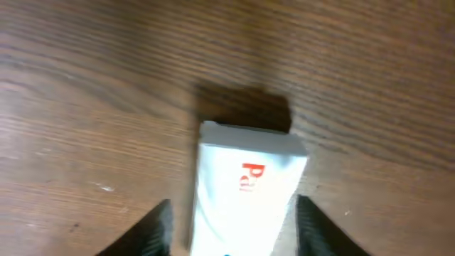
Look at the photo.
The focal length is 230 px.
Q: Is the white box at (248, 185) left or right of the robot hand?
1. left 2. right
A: 2. right
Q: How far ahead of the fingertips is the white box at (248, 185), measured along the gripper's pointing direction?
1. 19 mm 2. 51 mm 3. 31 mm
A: 1. 19 mm
